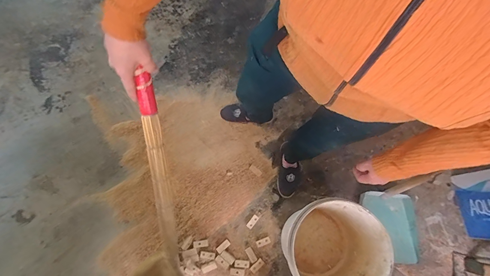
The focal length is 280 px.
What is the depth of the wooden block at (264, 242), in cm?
117.7
